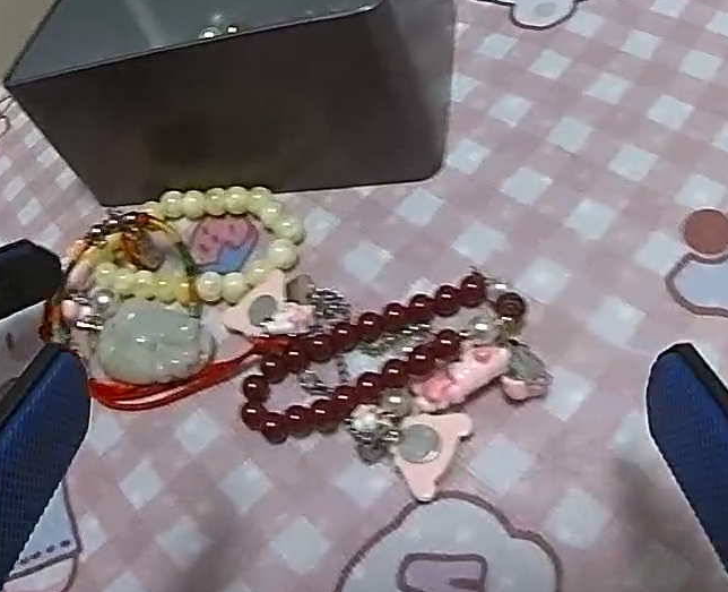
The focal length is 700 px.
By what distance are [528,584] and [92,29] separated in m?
0.253

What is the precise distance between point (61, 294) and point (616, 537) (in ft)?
0.654

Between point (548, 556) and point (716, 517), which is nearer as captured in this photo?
point (716, 517)

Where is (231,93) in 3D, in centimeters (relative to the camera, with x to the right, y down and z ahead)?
(-4.0, -6.0, 20.0)

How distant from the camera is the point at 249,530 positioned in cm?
17.8

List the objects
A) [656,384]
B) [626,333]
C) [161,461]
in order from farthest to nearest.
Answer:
[161,461] > [626,333] > [656,384]

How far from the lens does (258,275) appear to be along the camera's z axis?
0.221 m

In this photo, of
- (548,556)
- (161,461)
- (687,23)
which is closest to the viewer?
(548,556)

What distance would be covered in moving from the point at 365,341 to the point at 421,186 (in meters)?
0.057

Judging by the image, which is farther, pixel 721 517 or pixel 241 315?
pixel 241 315

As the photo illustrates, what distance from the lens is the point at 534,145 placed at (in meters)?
0.216

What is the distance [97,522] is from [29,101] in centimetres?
14.1

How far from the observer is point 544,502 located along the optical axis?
0.524 feet

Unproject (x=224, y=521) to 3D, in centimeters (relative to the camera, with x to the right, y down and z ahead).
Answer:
(-3.7, 6.2, 18.1)

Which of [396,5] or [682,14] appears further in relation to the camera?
[682,14]

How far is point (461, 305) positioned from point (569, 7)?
5.16 inches

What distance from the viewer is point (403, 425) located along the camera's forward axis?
17.6 centimetres

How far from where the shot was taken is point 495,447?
17.1cm

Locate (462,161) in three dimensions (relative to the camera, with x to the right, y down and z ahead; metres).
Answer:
(0.032, -0.043, 0.222)

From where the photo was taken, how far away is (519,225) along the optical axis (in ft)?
0.665

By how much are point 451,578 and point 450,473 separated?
27 mm

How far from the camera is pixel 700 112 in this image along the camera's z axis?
0.201 m

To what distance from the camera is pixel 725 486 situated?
0.088 m
